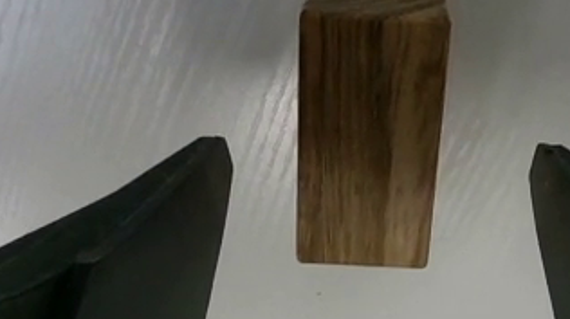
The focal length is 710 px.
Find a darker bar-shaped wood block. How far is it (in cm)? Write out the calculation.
Pixel: (376, 31)
Edges: (301, 117), (441, 123)
Size in pixels = √((441 - 301)² + (123 - 117)²) = 140 px
Real size ≈ 2.9 cm
Distance from the camera = focal length · real size / size in pixels = 710 · 2.9 / 140 = 14.7 cm
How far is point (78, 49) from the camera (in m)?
0.167
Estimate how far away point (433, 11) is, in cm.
14.0
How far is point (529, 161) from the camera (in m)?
0.180
